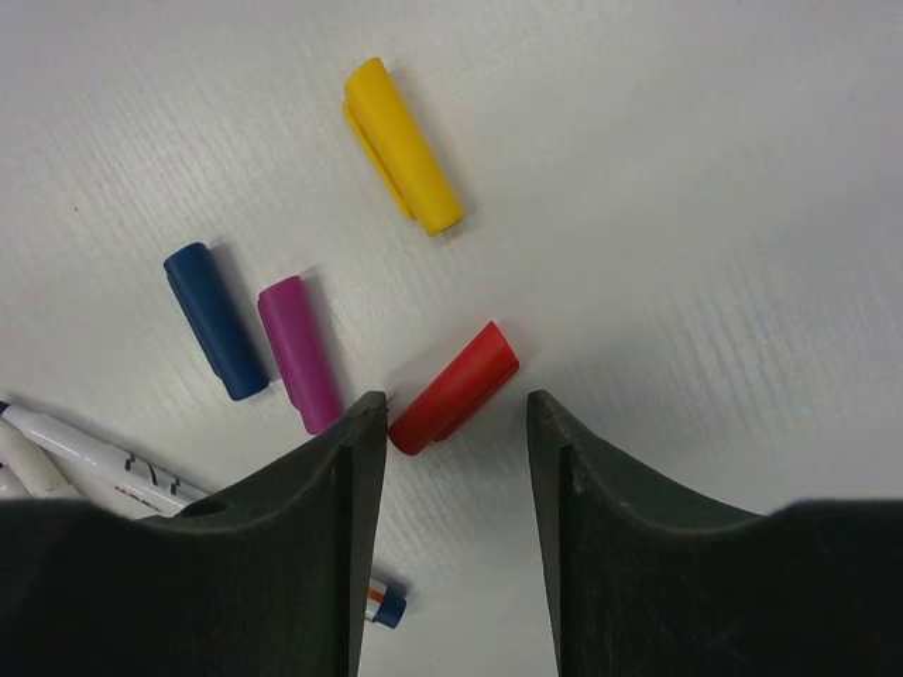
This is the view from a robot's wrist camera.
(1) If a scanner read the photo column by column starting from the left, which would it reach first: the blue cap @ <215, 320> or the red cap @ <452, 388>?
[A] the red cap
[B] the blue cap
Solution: B
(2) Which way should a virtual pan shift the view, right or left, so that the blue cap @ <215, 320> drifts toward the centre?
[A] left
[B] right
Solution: A
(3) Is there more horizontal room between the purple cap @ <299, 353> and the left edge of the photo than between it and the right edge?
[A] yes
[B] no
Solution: B
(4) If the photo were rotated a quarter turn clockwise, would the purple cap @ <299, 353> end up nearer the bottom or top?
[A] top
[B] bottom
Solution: A
